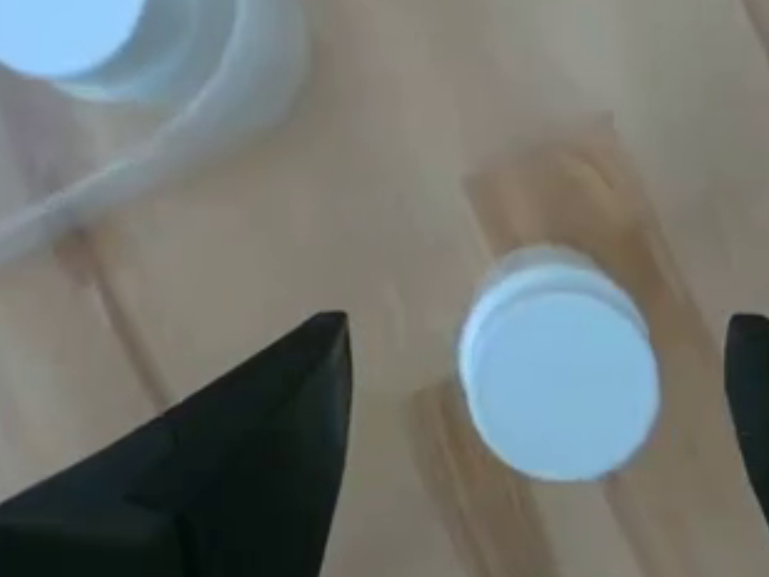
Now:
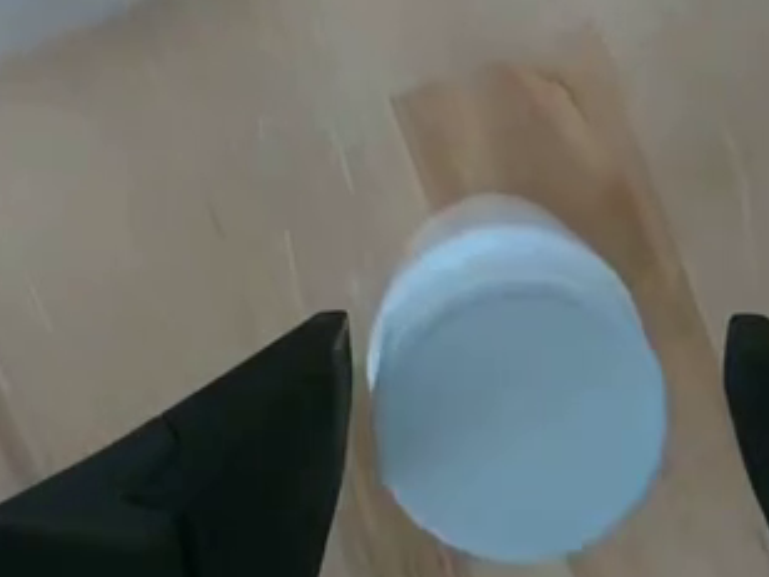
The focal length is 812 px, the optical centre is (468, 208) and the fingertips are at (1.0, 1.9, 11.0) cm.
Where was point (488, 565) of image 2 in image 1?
[545, 486]
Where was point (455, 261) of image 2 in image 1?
[515, 290]
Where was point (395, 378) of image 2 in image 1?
[477, 381]
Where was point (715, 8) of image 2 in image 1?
[694, 92]
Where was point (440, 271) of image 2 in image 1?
[505, 297]
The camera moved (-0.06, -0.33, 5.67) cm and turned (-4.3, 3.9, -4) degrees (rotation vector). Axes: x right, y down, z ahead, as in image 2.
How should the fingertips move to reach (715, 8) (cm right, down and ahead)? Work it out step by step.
Match in image 1: (694, 92)
Lens distortion: small
Corrected for the turn = (694, 92) rotated by (4.3, -3.9, 4) degrees = (648, 46)
Parallax in x = 648 - 715 = -67 px
Pixels from centre = 648 - 468 = 180 px
Depth = (focal length * move right - pixels from centre * move ahead) / parallax = (812 * (-0.06) - 180 * 5.67) / (-67) = (-48.72 - 1020.6) / (-67) = -1069.32 / (-67) = 16.0 cm
Right of the camera = (x - centre x) * depth / focal length = (715 - 468) * 16.0 / 812 = 4.9 cm
Down from the camera = (y - centre y) * depth / focal length = (8 - 208) * 16.0 / 812 = -3.9 cm
From the fingertips = (right, down, depth) - fingertips = (4.9, -3.9, 16.0) - (1.0, 1.9, 11.0) = (3.9, -5.8, 5.0) cm
Between the fingers? no
